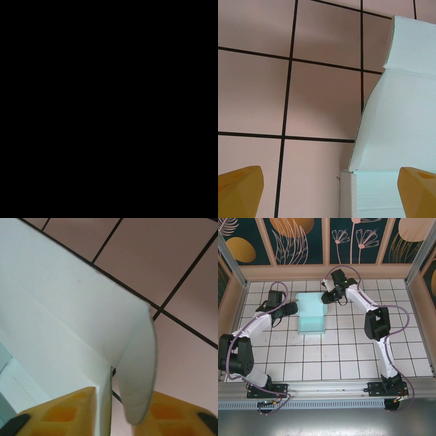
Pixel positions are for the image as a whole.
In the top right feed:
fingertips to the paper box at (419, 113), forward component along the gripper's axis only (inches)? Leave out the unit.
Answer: 3.1
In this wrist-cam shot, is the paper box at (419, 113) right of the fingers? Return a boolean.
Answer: True
